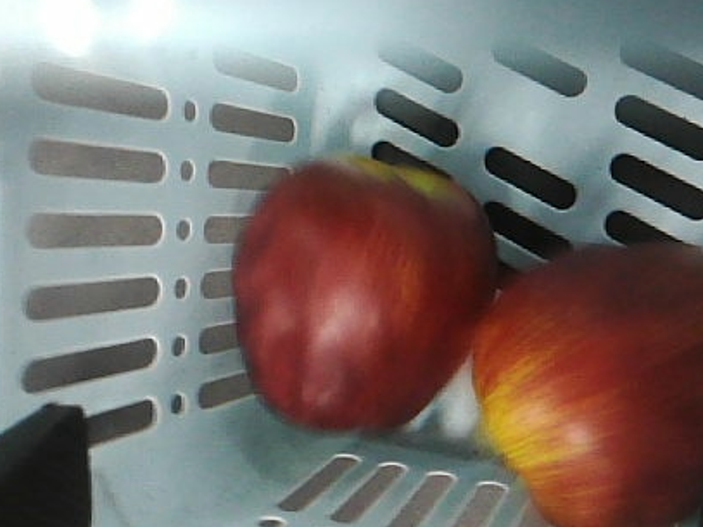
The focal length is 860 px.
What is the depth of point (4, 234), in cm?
18.6
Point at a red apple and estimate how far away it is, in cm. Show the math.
Position in the image: (365, 263)
Edge pixels: (364, 158), (364, 427)
Span in the image = 427 - 158 = 269 px
True span: about 7.5 cm
Depth = focal length * true span / span in the image = 860 * 7.5 / 269 = 24.0 cm
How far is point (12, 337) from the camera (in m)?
0.189
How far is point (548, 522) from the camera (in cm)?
22.9
